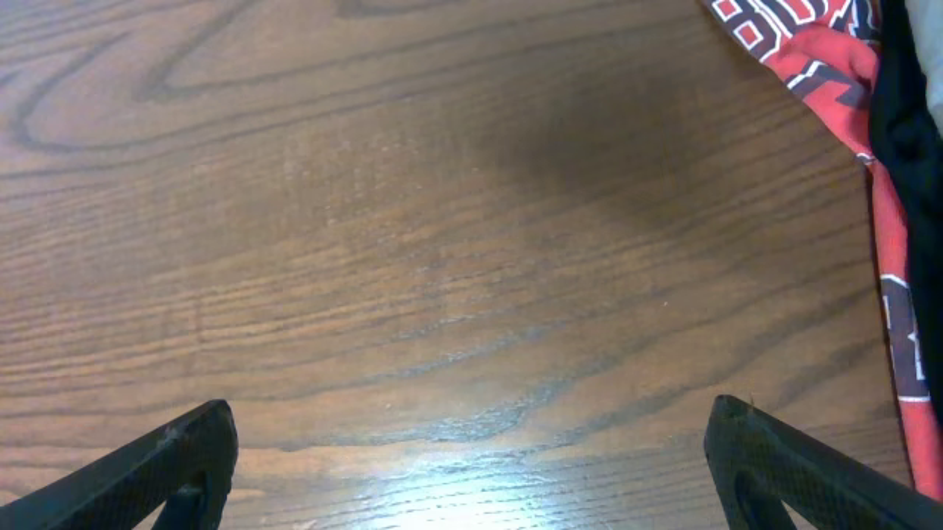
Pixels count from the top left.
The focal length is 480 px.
[INFO] TCP centering move for the red printed garment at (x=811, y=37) (millimetres; use signs: + is right and up): 142, 75
[INFO] forward gap from the fingertips along the approach axis to the red printed garment (millimetres): 147
